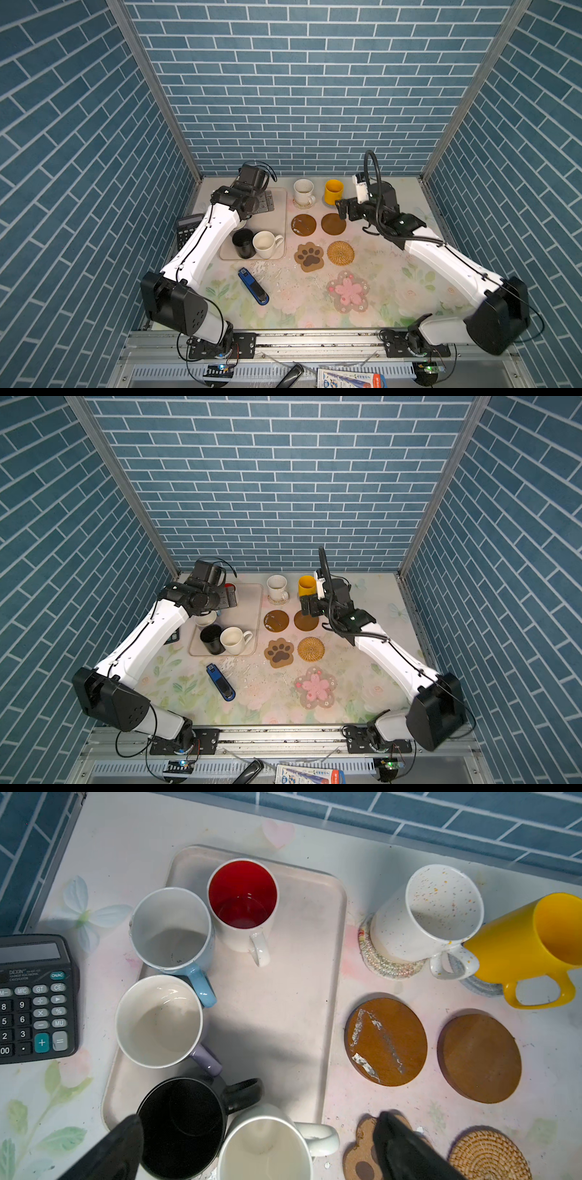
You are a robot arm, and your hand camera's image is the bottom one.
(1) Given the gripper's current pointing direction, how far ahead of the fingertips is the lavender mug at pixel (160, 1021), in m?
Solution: 0.208m
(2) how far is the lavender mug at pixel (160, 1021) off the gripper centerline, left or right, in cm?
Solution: left by 12.6cm
